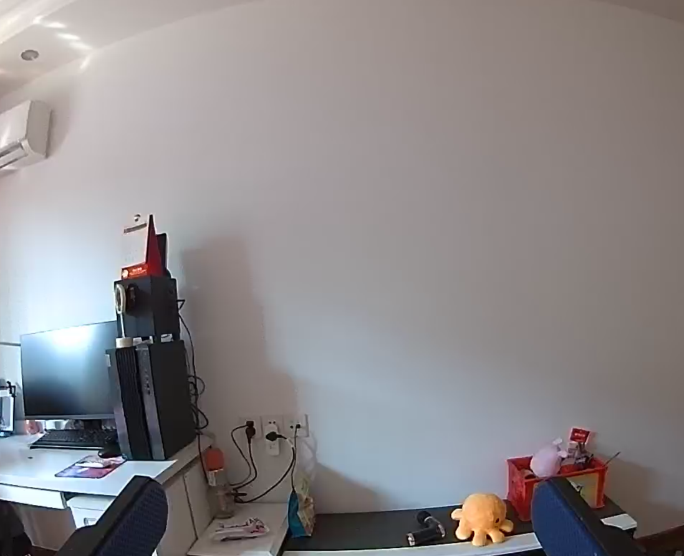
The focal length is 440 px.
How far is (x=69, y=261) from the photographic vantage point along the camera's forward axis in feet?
5.53

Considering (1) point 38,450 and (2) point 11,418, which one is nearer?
(1) point 38,450

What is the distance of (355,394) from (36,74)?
2.35m

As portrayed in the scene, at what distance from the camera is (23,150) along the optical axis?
5.409 feet

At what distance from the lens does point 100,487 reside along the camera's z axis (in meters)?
1.02

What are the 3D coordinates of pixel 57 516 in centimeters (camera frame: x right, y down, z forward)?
(-142.8, 110.5, 160.8)

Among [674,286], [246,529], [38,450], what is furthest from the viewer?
[674,286]

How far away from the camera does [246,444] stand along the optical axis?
151.9 centimetres

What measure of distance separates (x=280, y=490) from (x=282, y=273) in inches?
31.66

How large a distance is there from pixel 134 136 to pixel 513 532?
213.1 centimetres

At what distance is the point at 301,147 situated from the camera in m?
1.65

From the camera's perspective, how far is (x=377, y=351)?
5.064 feet

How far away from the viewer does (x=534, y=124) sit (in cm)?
160.1

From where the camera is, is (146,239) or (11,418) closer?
(146,239)

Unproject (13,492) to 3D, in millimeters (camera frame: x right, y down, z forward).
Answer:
(-1095, 645, 1020)

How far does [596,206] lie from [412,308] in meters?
0.87

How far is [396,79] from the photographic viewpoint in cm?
165.9

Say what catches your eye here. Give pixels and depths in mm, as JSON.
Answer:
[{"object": "cabinet", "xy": [392, 551], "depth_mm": 1157}]
